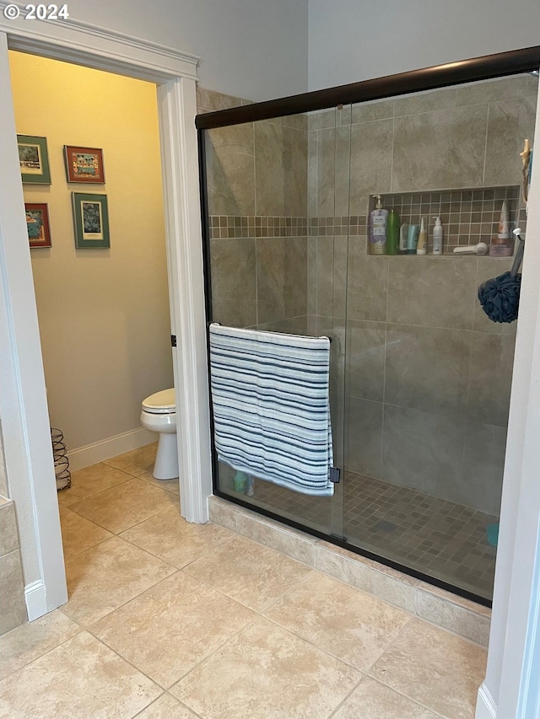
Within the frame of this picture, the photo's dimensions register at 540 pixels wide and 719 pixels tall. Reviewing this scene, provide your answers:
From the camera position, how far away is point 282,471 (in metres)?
2.41

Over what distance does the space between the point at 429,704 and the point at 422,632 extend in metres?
0.31

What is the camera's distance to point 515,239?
207 cm

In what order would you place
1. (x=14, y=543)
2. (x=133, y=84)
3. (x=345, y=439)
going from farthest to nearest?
(x=133, y=84), (x=345, y=439), (x=14, y=543)

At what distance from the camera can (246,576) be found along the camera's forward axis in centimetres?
234

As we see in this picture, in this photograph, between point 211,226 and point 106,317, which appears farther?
point 106,317

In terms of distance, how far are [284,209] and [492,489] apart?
1.62 metres

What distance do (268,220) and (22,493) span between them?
5.38ft

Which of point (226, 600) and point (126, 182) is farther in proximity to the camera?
point (126, 182)

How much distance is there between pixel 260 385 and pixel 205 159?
1.07 meters

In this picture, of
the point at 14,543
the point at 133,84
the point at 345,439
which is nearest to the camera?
the point at 14,543

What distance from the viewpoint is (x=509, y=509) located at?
1.44 m

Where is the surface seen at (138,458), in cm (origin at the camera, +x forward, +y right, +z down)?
(362, -88, 66)

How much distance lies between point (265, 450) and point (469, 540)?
922 mm

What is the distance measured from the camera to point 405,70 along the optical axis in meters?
2.62

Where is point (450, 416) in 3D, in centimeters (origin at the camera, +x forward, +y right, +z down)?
(251, 84, 27)

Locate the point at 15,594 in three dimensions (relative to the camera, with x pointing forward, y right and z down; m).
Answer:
(2.03, -0.96, 0.88)

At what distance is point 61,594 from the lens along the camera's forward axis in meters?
2.18

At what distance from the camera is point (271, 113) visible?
226 centimetres

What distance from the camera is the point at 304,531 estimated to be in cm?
245

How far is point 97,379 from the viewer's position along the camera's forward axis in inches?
136

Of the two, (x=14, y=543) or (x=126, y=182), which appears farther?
(x=126, y=182)

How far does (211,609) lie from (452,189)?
204 centimetres
